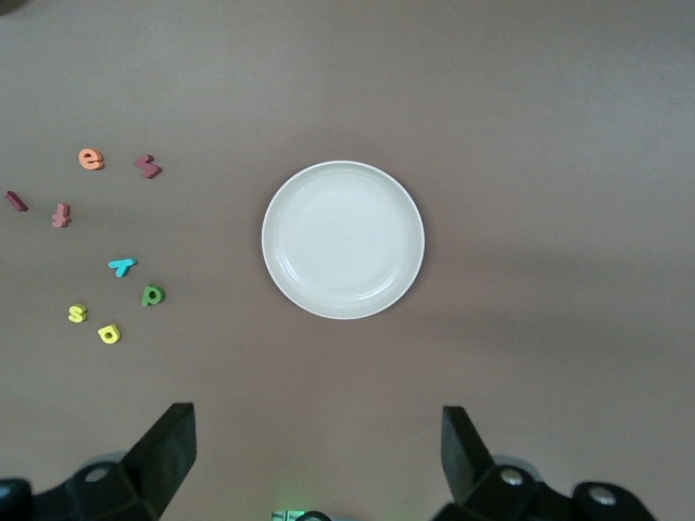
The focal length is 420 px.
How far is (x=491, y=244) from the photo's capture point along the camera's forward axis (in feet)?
1.72

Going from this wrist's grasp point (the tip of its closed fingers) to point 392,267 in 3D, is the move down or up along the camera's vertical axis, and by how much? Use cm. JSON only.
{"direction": "up", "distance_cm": 5.3}

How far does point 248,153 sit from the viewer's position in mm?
516

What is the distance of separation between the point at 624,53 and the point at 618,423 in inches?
18.54

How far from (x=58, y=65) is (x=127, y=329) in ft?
1.14

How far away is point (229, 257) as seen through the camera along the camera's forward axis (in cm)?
55.4

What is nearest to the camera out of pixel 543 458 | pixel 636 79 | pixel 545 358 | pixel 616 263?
pixel 636 79

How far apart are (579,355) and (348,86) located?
0.45 meters

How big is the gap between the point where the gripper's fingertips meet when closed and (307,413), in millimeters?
474

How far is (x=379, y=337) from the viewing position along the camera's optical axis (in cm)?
56.8

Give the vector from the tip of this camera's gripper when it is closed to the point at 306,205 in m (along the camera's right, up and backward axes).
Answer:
(-0.043, 0.130, -0.358)

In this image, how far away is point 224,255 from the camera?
1.816ft

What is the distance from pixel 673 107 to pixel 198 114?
0.55 m

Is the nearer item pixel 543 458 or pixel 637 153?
pixel 637 153

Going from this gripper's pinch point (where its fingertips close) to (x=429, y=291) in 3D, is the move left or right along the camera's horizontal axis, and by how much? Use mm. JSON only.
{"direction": "right", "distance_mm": 113}

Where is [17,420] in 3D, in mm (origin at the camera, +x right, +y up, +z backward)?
(-517, -247, -649)

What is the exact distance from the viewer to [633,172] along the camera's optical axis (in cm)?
48.9

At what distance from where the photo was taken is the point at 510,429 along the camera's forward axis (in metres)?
0.59

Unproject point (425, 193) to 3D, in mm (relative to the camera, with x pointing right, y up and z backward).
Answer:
(91, 84, -513)

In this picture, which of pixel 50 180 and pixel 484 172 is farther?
pixel 50 180

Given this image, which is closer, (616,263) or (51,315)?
(616,263)

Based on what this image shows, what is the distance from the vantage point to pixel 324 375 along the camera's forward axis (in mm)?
590

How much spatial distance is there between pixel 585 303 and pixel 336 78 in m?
0.42

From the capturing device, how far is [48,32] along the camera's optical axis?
1.622ft

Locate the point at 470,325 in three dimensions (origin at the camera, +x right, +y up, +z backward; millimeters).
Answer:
(158, -83, -552)

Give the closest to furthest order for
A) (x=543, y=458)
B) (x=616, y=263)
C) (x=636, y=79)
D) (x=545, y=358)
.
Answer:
1. (x=636, y=79)
2. (x=616, y=263)
3. (x=545, y=358)
4. (x=543, y=458)

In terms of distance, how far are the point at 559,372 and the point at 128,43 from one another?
0.68 m
